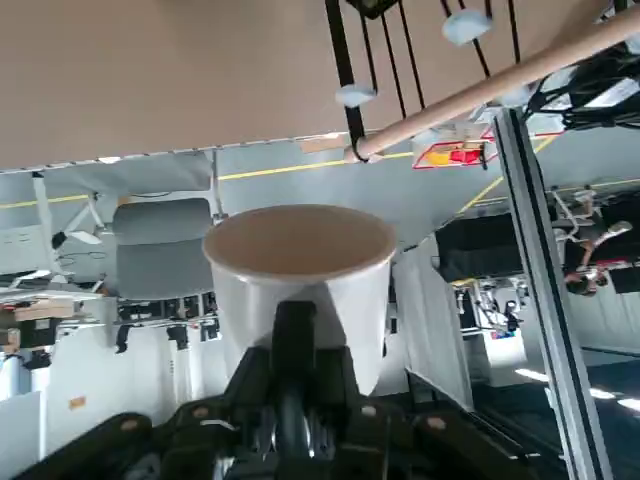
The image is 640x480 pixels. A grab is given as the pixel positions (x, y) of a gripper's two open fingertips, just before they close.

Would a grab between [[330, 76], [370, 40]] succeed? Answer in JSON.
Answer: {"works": true}

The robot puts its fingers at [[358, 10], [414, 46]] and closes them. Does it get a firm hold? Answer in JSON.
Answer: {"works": false, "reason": "misses"}

